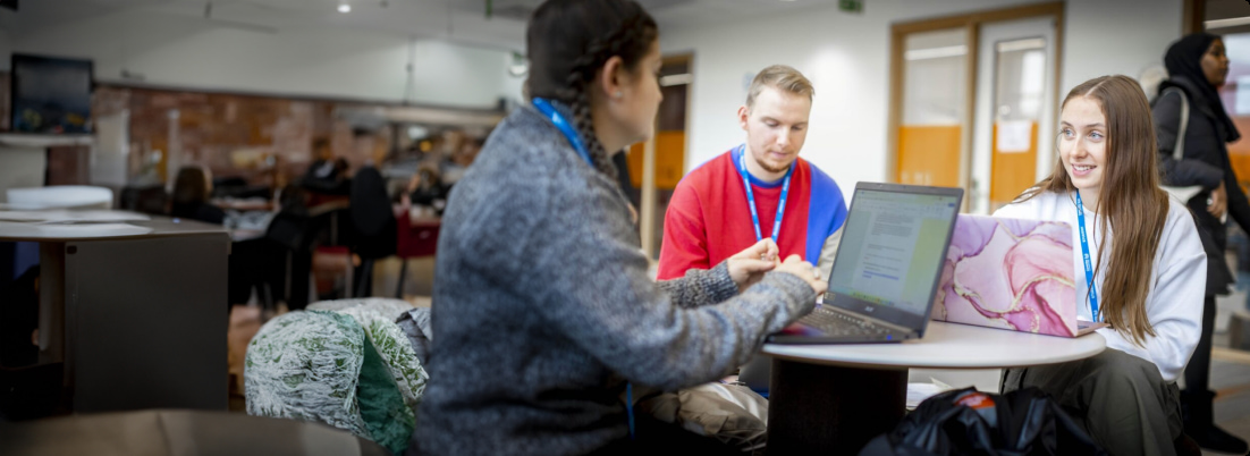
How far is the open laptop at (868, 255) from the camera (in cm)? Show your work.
Edge pixels: (767, 341), (963, 191)
Real size: about 45.1 cm
Size in the image = sqrt((963 - 767)^2 + (341 - 191)^2) = 247 px
Focal length: about 870 px
Distance = focal length * real size / size in the image = 870 * 45.1 / 247 = 158.9 cm
